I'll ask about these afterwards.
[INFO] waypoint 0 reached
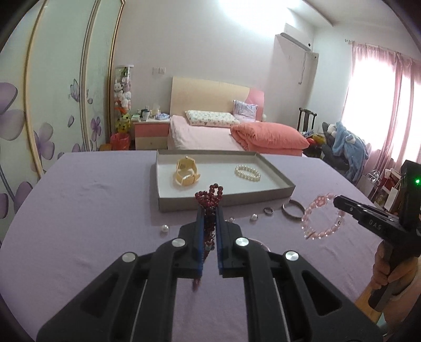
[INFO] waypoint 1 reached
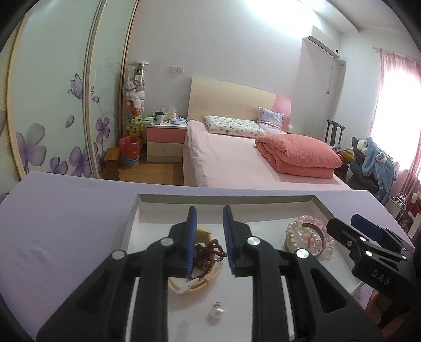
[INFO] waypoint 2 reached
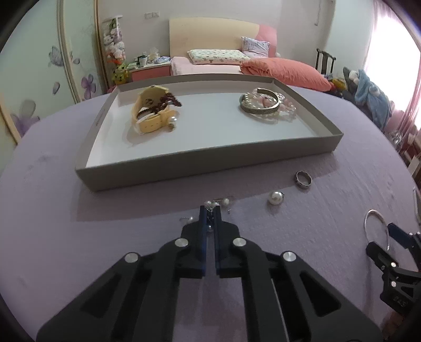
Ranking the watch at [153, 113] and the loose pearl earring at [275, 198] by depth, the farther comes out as the watch.
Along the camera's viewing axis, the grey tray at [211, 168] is 15 cm out.
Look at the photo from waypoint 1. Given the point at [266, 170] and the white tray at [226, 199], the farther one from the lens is the point at [266, 170].
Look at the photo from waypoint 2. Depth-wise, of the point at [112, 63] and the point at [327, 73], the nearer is the point at [112, 63].
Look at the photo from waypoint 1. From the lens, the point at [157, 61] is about 157 cm away.
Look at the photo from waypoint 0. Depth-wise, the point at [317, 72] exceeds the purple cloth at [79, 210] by 197 cm.
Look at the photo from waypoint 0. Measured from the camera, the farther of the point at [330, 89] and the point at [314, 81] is the point at [314, 81].
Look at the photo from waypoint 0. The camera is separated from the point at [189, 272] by 6 cm.
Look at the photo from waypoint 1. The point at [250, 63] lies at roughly 175 cm from the camera.
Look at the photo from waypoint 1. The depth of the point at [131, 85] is 148 cm.
